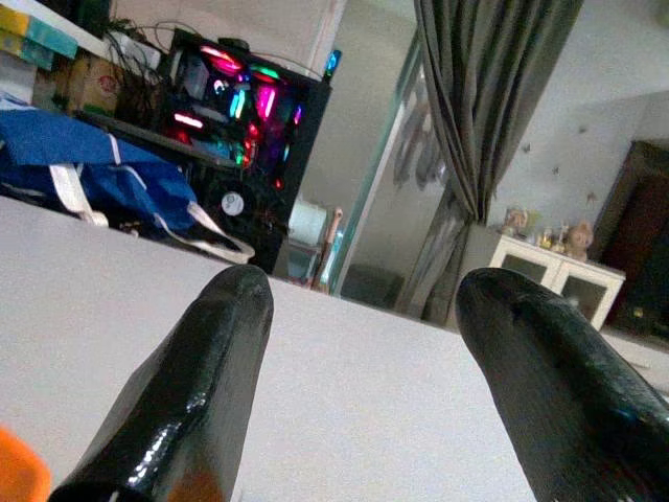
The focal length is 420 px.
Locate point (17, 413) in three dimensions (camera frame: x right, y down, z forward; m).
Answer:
(-0.177, 0.089, 0.234)

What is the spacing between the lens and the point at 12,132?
647 millimetres

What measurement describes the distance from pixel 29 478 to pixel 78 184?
649 mm

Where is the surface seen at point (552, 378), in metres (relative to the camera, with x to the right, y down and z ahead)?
(0.034, 0.020, 0.067)

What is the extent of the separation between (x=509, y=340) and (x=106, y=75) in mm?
1169

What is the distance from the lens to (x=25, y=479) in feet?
0.453

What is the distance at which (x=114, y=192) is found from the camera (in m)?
0.712

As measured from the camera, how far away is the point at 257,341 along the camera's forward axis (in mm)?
91

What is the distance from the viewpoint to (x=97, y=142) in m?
0.698

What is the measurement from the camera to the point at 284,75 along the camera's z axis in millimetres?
1029

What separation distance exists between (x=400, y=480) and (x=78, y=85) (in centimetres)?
104.2

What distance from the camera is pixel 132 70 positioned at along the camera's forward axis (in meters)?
1.084

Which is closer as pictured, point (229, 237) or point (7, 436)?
point (7, 436)

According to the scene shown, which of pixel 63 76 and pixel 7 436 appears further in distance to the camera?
pixel 63 76

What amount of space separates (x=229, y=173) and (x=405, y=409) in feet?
2.232

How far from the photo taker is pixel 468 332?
0.335ft

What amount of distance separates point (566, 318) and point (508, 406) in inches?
0.89

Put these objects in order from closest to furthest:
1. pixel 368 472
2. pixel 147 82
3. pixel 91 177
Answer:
pixel 368 472
pixel 91 177
pixel 147 82

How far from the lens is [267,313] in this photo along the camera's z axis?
10.1 cm

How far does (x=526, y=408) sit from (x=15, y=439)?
171 millimetres

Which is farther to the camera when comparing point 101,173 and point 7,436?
point 101,173

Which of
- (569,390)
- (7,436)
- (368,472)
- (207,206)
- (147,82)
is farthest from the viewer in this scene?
(147,82)

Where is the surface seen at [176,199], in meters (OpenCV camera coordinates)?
(-0.295, -0.097, 0.775)
